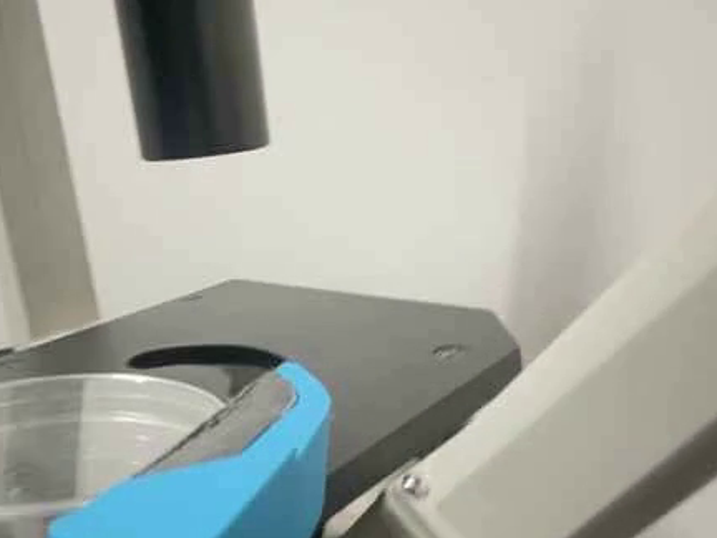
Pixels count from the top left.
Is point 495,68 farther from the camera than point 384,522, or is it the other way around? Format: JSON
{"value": "point 495,68"}
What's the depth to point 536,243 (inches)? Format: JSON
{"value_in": 15.8}
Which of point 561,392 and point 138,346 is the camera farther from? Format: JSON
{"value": "point 138,346"}
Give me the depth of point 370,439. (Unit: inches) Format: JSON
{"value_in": 7.5}
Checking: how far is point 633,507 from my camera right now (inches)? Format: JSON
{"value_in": 6.5}
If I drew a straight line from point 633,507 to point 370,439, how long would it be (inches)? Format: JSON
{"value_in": 2.5}
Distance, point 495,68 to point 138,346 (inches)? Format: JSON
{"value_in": 9.3}
